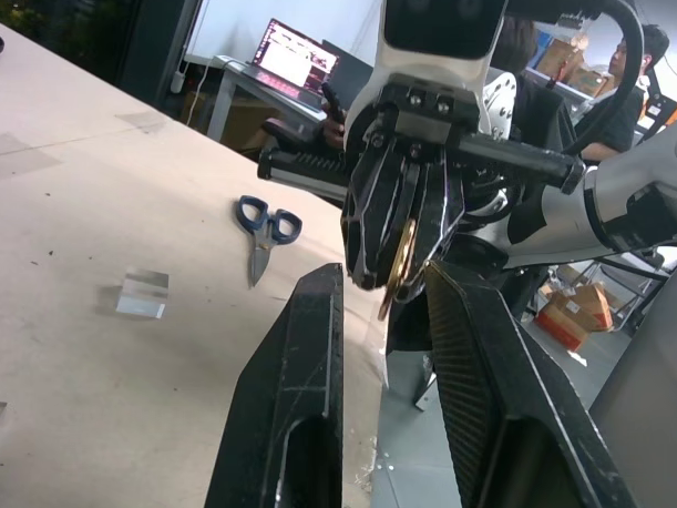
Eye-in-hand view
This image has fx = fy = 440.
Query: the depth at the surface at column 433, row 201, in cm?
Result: Roughly 12.4 cm from the viewpoint.
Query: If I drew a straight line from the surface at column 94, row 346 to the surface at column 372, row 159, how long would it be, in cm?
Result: Approximately 19.4 cm.
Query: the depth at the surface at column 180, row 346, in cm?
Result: 26.8 cm.
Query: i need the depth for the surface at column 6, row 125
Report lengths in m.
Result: That's 0.384 m.
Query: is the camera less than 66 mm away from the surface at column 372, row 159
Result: No.
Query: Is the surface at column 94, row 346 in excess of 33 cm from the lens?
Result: No.
